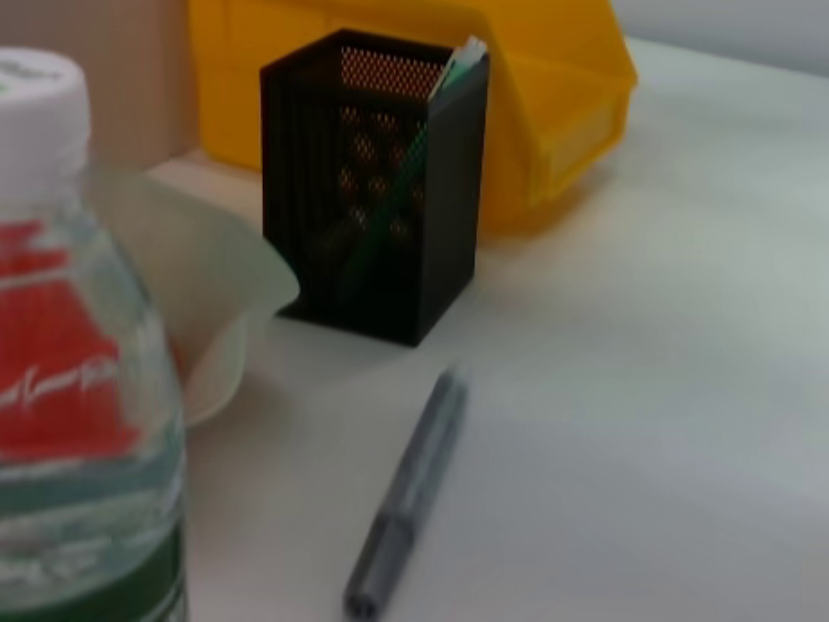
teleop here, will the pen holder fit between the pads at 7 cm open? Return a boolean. False
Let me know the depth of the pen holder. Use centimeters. It's roughly 42.9 cm from the lens.
